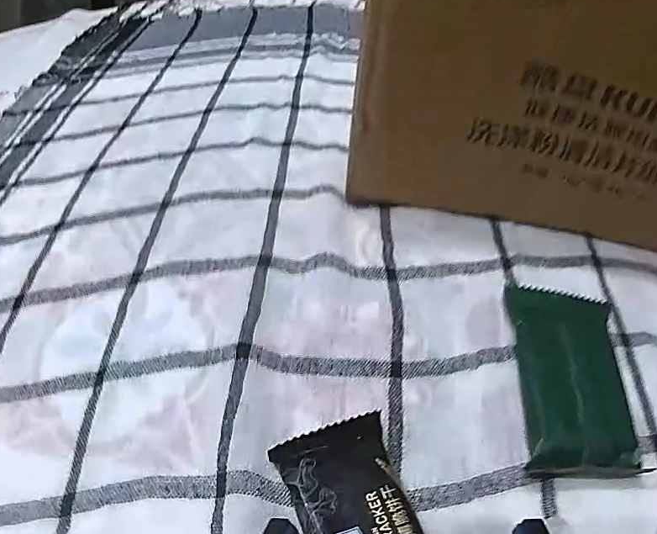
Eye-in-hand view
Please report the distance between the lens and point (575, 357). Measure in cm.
Roughly 19.2 cm
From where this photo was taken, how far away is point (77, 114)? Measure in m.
Roughly 0.354 m
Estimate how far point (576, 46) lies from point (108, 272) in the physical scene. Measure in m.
Roughly 0.228 m
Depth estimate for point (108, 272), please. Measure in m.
Roughly 0.231 m
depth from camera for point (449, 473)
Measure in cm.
Roughly 16.4 cm
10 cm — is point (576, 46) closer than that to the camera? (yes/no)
No
